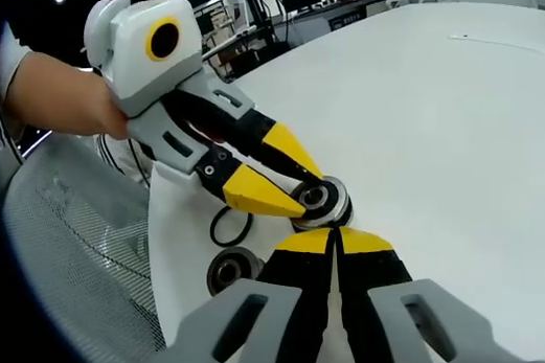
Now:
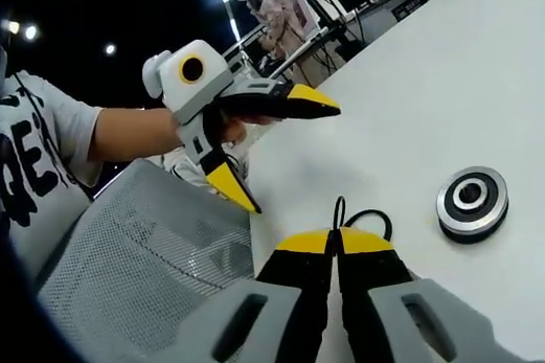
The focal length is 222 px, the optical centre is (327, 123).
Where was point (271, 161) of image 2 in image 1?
hidden
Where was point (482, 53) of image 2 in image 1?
[380, 80]
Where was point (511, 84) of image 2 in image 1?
[392, 113]
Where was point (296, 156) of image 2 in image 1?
hidden
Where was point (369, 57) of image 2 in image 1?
[285, 62]
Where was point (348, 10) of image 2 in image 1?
[288, 11]
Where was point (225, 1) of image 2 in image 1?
out of view
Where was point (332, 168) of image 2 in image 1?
hidden
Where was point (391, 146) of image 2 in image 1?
hidden
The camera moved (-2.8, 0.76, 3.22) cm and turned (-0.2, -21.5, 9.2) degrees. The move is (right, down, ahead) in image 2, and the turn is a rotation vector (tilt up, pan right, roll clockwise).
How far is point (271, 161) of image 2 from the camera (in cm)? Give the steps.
In image 1: hidden, so can't triangulate
Depth ≈ 38.6 cm
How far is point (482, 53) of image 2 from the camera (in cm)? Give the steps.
In image 1: (380, 80)
Lens distortion: too large to triangulate
Depth ≈ 21.5 cm
